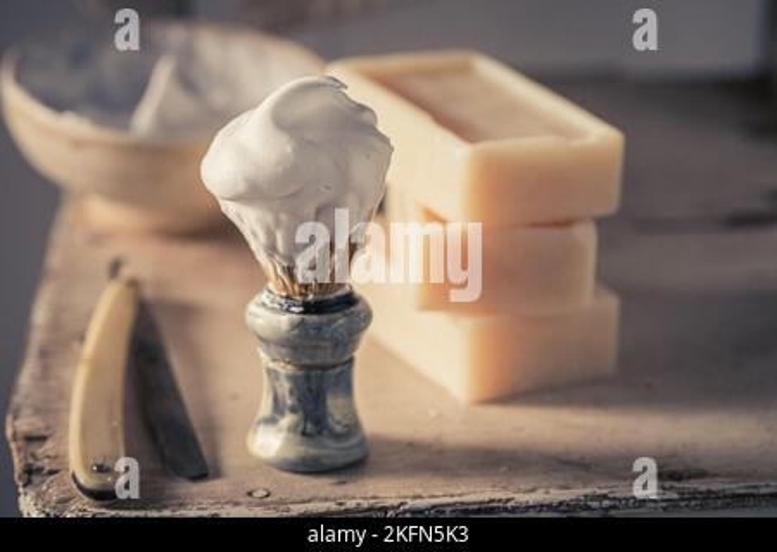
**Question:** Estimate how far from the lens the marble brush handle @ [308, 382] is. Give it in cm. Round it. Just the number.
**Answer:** 75

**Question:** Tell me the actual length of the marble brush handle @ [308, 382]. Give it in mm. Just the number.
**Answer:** 51

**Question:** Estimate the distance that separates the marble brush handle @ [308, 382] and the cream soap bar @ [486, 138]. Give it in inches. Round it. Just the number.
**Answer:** 4

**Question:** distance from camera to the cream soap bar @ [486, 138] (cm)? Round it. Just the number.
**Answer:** 81

